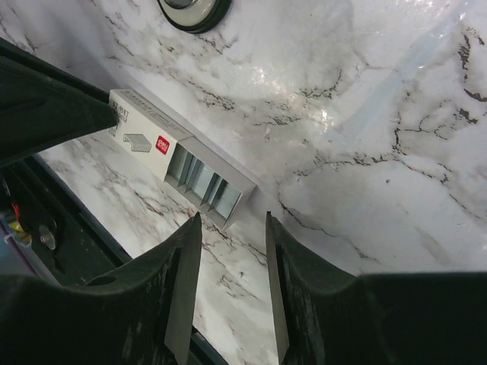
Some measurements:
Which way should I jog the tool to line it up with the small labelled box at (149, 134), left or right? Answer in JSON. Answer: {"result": "left"}
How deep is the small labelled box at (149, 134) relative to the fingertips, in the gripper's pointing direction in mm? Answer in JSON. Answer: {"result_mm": 49}
